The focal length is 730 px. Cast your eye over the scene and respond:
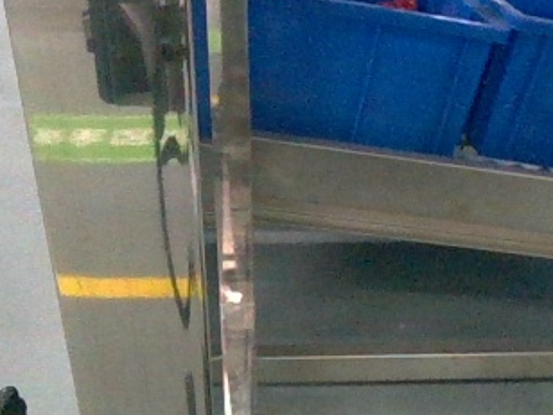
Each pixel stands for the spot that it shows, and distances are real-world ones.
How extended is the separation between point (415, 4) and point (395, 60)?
0.953 ft

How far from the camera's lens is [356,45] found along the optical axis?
0.81 meters

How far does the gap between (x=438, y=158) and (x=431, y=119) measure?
0.05 m

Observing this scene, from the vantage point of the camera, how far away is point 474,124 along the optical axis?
35.48 inches

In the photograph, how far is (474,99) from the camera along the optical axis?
90.2cm

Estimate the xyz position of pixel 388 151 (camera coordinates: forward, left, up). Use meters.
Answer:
(0.829, -0.128, 0.063)

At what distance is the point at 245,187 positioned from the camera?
711 millimetres

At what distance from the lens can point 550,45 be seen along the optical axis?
820 mm

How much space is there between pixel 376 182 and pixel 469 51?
17.8 centimetres

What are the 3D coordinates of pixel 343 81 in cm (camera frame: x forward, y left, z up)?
(83.2, -7.7, 14.2)

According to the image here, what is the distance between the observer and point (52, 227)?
158mm

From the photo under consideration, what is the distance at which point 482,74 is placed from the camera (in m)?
0.88

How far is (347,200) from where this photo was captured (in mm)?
849

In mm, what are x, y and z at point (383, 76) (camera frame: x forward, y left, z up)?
(831, -121, 148)

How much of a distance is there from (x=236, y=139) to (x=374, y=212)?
9.33 inches

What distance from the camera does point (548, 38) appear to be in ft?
2.67
